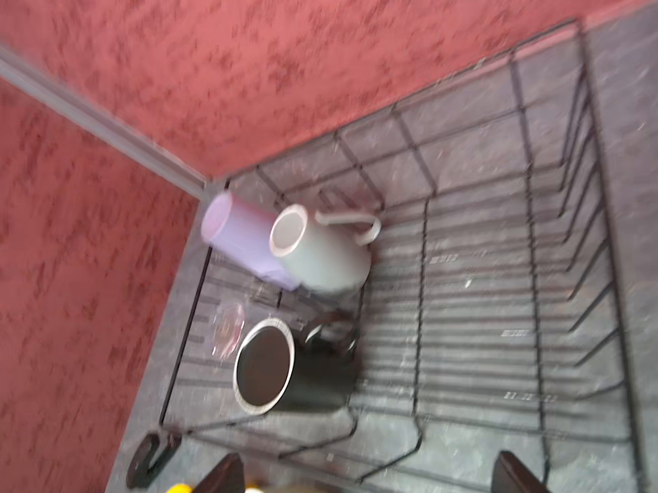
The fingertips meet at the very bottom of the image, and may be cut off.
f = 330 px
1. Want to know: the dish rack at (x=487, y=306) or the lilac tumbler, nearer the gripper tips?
dish rack
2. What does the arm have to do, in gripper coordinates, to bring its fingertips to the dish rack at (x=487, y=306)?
right 124 mm / down 78 mm / forward 230 mm
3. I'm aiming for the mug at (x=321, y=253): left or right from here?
left
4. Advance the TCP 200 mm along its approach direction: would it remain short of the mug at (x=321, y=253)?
yes
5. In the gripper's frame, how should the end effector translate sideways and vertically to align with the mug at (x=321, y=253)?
left 46 mm / down 35 mm
